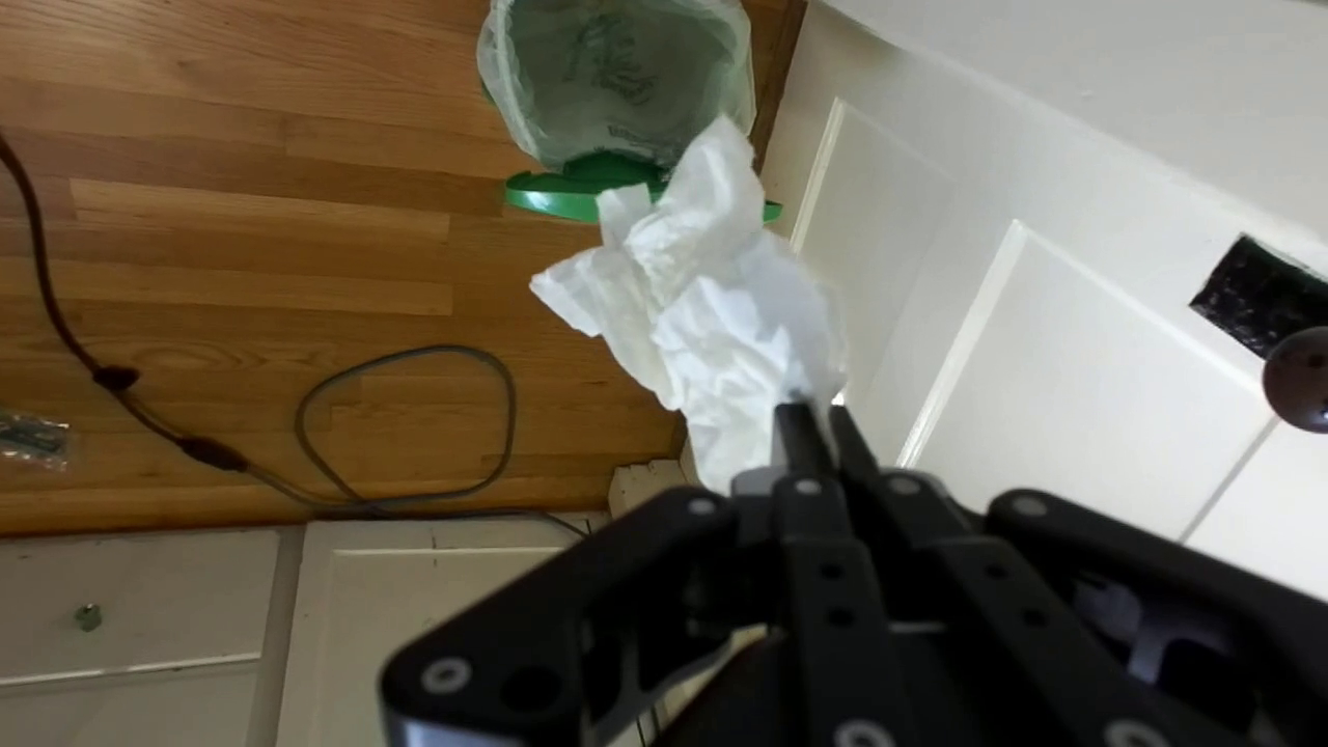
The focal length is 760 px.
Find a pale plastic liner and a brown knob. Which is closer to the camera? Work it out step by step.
Pale plastic liner: pixel (644, 66), depth ≈ 98.1 cm
Brown knob: pixel (1301, 380), depth ≈ 41.0 cm
Compare the depths: 41.0 < 98.1
Closer to the camera: brown knob
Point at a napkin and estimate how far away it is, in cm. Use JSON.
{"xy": [717, 301], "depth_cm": 17.5}
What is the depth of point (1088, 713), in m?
0.07
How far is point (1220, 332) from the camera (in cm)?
51.1
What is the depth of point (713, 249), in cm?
18.1
